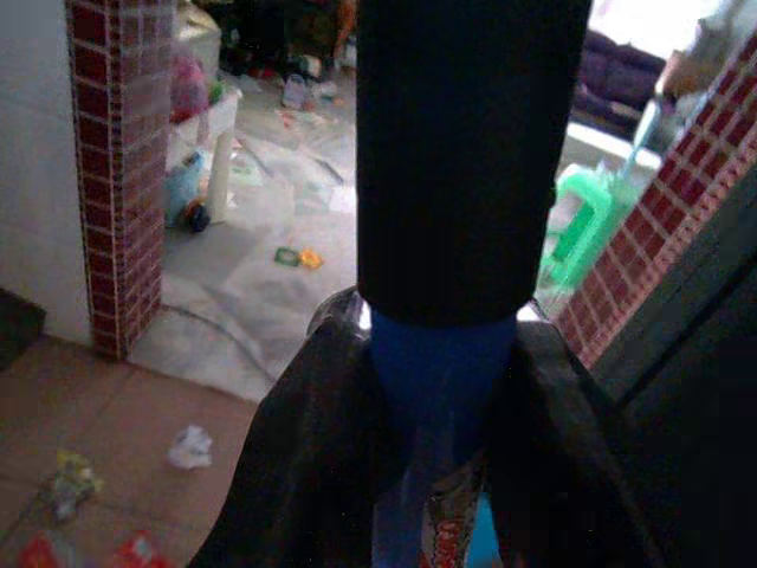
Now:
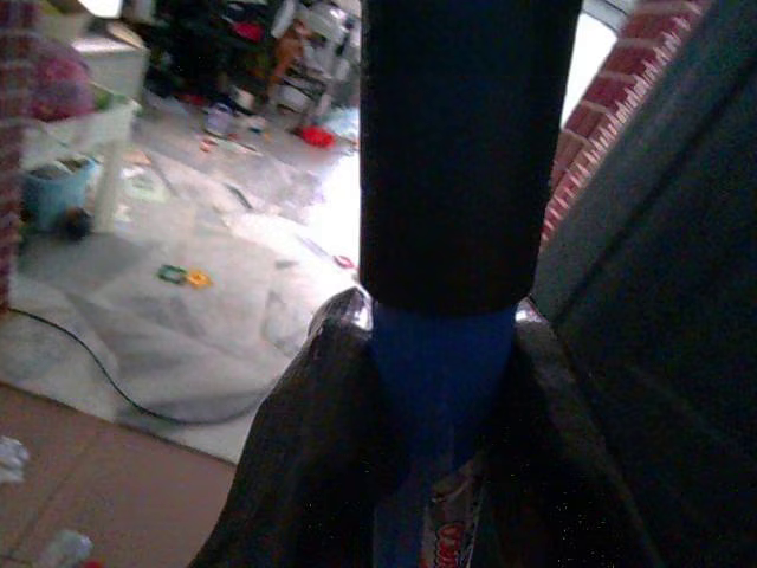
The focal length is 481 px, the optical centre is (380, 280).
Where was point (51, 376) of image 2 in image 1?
[209, 366]
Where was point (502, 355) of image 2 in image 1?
on the gripper
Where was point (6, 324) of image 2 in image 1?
[161, 320]
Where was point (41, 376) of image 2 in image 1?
[200, 367]
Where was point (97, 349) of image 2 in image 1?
[240, 337]
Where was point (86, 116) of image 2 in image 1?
[204, 113]
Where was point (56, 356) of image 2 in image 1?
[208, 347]
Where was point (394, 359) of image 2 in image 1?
on the gripper
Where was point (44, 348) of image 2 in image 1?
[196, 340]
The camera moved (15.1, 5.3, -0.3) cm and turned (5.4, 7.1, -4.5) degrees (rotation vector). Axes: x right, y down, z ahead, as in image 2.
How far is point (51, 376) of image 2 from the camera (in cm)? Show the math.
Same point in image 1: (209, 366)
Lens distortion: small
With the camera's turn undone = (209, 366) rotated by (-5.4, -7.1, 4.5) degrees = (125, 403)
Disparity in x = 125 - 51 = 74 px
Pixels from centre = 125 - 380 = -255 px
Depth = (focal length * move right - pixels from centre * move ahead) / disparity = (481 * 15.1 - (-255) * (-0.3)) / 74 = (7263.1 - 76.5) / 74 = 7186.6 / 74 = 97.1 cm
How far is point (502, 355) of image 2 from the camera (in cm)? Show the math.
Same point in image 1: it moves with the camera, so can't triangulate
Depth by eye ~ 6.7 cm
